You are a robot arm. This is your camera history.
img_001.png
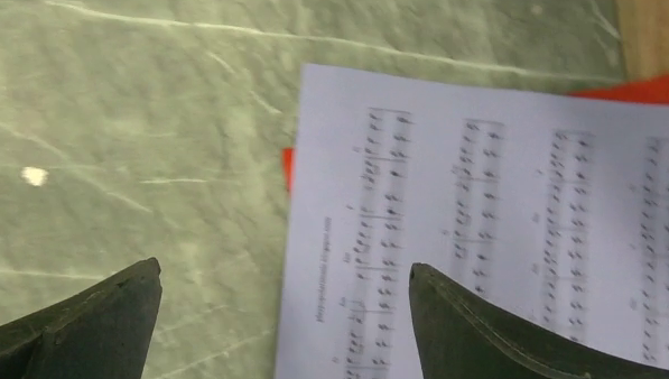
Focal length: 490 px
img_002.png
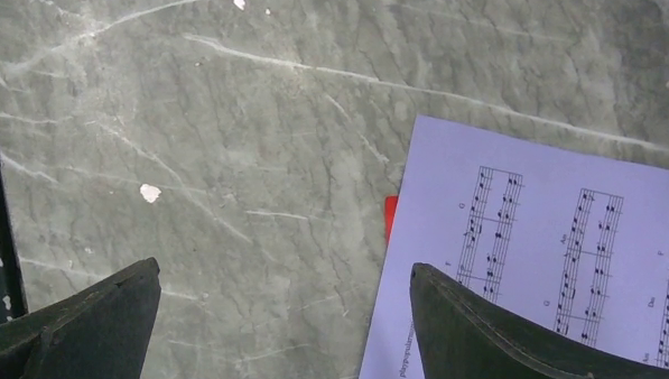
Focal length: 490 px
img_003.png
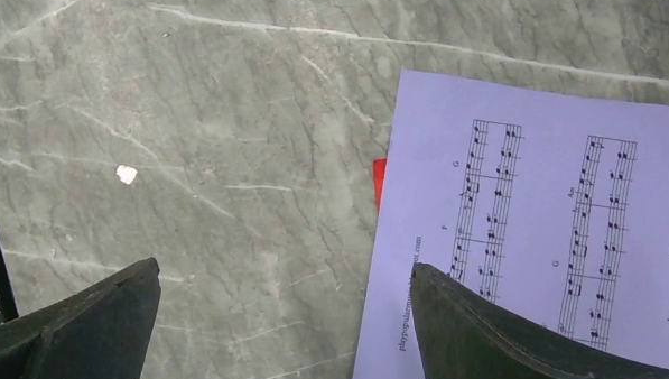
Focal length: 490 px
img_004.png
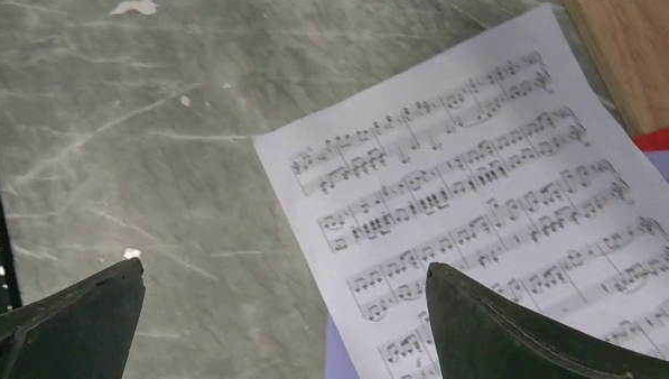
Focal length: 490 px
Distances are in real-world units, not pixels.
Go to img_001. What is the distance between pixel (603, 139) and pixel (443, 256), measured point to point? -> They're about 110 millimeters apart.
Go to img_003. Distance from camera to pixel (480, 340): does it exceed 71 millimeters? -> yep
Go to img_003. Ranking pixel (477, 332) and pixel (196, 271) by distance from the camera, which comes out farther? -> The farther one is pixel (196, 271).
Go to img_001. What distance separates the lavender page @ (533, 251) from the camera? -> That's 270 millimeters.
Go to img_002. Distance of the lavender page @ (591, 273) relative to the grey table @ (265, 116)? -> Just about 183 millimeters.
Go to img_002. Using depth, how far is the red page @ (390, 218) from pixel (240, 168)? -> About 80 millimeters apart.
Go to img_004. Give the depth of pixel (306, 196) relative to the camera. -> About 304 millimeters.
